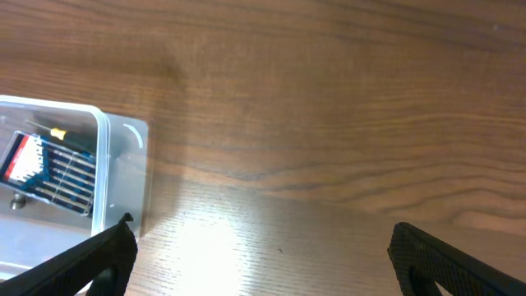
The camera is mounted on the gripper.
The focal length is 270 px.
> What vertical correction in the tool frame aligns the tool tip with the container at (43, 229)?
Down 7.6 in
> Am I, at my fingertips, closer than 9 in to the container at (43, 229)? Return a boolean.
False
